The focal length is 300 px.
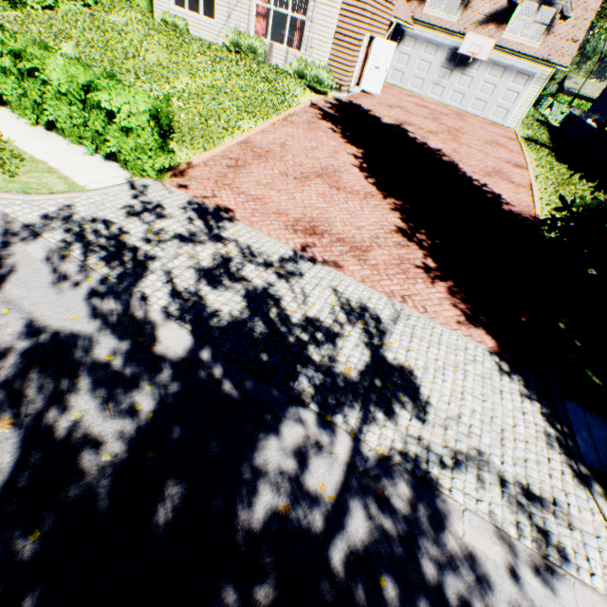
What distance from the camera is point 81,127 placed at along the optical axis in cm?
741

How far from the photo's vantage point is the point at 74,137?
25.1 feet

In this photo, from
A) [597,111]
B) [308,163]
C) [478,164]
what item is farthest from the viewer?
[597,111]

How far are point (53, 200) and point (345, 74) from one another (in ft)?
45.8

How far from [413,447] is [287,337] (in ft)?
8.08

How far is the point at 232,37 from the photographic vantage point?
48.0 ft

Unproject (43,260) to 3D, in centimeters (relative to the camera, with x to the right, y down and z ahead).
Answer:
(-437, -72, 509)

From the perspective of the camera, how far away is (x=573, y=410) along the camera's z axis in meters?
5.43

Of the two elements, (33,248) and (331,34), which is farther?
(331,34)

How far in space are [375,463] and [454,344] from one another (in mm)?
3164

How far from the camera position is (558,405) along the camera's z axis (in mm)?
5430

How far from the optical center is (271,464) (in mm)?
3711

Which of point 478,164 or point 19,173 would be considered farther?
point 478,164

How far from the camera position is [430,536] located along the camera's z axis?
3553 mm

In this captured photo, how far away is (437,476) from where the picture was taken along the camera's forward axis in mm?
4066

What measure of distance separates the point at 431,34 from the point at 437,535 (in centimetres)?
2600

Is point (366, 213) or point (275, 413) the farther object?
point (366, 213)

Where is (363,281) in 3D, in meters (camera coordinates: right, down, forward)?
(1.35, -0.50, 6.82)

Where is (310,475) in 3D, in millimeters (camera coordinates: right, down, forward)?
(87, 2109, 3719)

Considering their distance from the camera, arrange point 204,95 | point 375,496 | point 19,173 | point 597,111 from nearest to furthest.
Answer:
point 375,496
point 19,173
point 204,95
point 597,111

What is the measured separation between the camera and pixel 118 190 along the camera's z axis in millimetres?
6969

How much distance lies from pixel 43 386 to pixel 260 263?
3.96 meters

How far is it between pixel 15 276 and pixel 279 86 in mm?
13058
